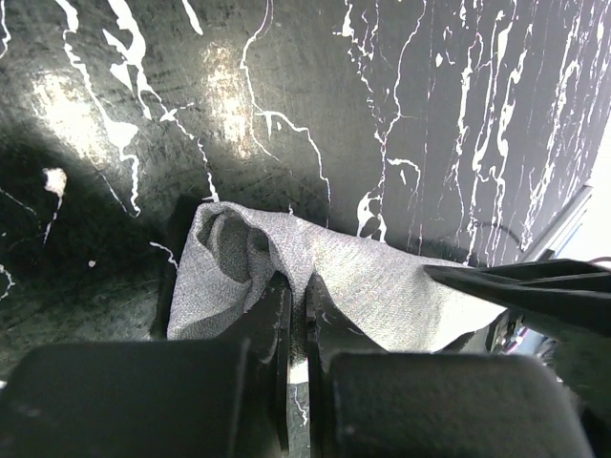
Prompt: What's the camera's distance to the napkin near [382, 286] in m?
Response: 0.178 m

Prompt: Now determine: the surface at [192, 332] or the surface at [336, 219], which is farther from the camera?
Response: the surface at [336, 219]

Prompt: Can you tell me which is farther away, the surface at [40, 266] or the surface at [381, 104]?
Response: the surface at [381, 104]

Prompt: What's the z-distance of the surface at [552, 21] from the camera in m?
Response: 0.291 m

